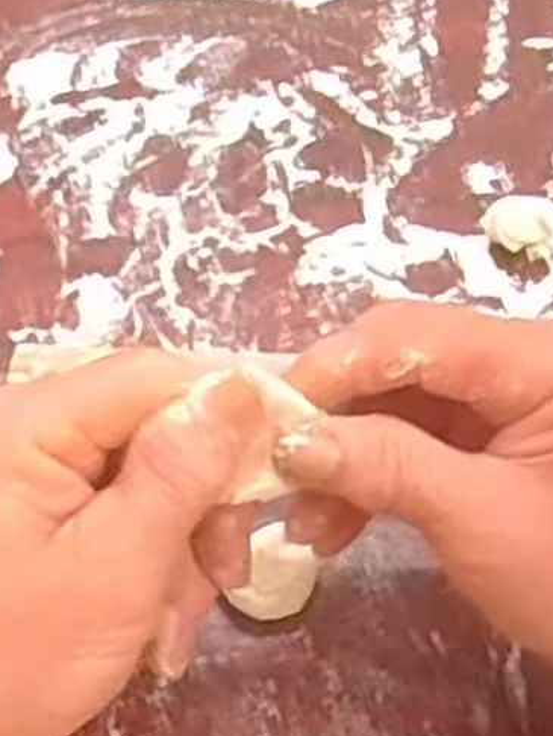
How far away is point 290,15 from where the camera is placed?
0.483 metres

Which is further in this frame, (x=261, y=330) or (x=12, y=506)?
(x=261, y=330)

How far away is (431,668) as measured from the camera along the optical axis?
32.0 centimetres

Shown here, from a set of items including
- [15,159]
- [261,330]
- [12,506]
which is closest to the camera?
[12,506]

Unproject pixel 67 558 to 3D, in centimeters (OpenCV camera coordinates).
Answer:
(-4.3, 3.9, 23.9)

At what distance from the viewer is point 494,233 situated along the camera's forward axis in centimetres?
40.6

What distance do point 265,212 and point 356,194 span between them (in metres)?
0.035

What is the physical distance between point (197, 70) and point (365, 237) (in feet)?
0.354

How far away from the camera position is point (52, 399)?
0.806 ft

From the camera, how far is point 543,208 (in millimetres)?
401

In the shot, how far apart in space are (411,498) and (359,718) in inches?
3.54

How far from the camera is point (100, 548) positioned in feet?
0.792

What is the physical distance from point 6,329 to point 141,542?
160mm

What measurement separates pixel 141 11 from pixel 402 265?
0.565ft

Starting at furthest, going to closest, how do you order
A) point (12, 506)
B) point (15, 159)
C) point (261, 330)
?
point (15, 159) > point (261, 330) > point (12, 506)

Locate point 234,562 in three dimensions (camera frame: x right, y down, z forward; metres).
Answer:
(-0.010, 0.046, 0.276)

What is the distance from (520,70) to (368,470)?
0.885 feet

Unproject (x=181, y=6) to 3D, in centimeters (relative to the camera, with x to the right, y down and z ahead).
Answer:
(-4.0, -15.3, 48.6)

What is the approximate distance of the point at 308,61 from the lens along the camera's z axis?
46.6 centimetres

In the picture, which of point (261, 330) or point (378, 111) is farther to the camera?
point (378, 111)

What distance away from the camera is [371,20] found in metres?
0.484

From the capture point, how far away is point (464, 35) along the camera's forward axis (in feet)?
1.575

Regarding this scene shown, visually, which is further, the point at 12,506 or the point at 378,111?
the point at 378,111
